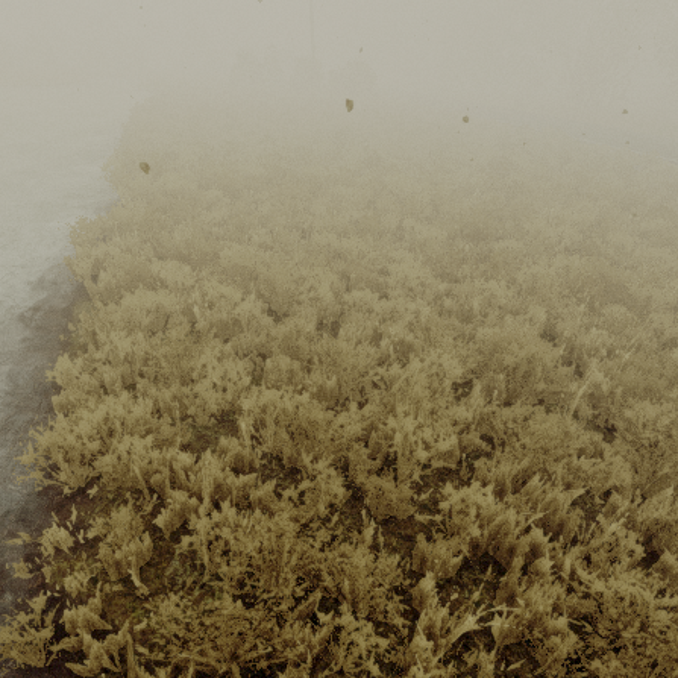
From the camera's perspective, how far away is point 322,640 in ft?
8.91

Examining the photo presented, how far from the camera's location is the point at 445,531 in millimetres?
3691

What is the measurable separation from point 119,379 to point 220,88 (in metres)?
35.0

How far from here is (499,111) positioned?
1365 inches

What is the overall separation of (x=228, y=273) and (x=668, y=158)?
21.2 m

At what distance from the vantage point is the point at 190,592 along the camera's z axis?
303 centimetres

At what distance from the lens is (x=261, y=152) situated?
1487 centimetres

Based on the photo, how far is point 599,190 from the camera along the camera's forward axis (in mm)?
13738

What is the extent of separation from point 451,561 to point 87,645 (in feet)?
7.53

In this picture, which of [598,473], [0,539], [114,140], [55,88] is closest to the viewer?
[0,539]

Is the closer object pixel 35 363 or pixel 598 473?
pixel 598 473

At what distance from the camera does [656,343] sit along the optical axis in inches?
240

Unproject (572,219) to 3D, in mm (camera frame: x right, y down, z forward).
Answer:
(4611, -2396, 10454)

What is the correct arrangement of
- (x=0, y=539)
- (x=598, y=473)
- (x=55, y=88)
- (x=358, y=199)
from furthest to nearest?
(x=55, y=88) → (x=358, y=199) → (x=598, y=473) → (x=0, y=539)

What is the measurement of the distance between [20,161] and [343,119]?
14141 mm

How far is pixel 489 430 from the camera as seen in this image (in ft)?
15.9

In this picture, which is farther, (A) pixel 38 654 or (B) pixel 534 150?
(B) pixel 534 150

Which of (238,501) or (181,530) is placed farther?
(238,501)

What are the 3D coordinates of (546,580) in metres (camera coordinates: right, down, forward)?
(1.33, 1.58, 3.31)

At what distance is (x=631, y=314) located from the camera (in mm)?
6427

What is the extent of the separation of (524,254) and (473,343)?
2613mm
